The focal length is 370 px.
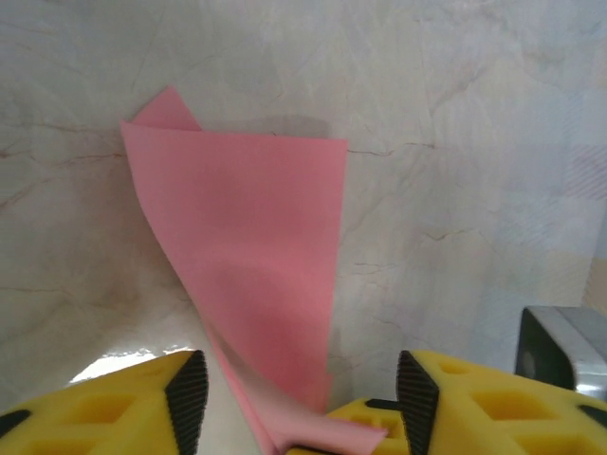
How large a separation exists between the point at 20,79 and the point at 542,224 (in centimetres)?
38.1

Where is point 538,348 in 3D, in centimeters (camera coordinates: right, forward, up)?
(8.7, 13.4, -4.3)

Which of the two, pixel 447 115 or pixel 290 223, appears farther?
pixel 447 115

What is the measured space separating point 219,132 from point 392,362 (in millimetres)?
155

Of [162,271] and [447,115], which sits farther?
[447,115]

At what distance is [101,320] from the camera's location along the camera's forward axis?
0.097 meters

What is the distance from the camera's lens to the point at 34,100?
0.079 meters

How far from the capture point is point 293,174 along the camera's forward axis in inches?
5.03

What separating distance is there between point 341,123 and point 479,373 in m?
0.099

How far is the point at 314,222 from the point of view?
0.139 meters

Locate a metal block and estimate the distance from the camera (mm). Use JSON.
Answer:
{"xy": [564, 345], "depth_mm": 118}

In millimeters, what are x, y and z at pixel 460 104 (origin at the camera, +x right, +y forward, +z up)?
(87, 199, 67)

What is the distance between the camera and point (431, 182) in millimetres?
193

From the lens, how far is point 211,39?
10.3cm

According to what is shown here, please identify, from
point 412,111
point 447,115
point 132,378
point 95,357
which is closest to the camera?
point 132,378

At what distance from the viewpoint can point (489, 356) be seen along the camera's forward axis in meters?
0.305

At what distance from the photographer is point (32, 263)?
0.277ft
